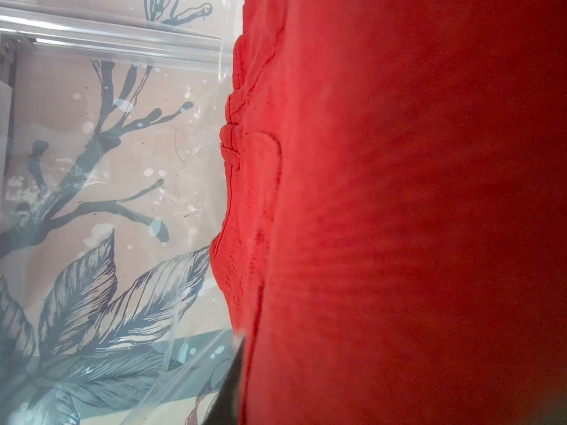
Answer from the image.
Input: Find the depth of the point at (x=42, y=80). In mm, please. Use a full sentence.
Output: From where the picture was taken, the point at (x=42, y=80) is about 361 millimetres away.
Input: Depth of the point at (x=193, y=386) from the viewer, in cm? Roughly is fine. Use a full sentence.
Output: The camera is separated from the point at (x=193, y=386) by 37 centimetres.
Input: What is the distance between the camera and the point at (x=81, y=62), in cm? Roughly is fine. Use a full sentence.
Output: The camera is separated from the point at (x=81, y=62) by 38 centimetres.
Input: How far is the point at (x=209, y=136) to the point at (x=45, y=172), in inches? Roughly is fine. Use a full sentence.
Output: In the real scene, the point at (x=209, y=136) and the point at (x=45, y=172) are separated by 10 inches, point to point.
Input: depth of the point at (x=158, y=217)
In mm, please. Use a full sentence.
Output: From where the picture was taken, the point at (x=158, y=217) is about 392 millimetres away.
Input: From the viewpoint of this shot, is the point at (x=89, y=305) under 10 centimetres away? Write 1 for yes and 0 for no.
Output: 0
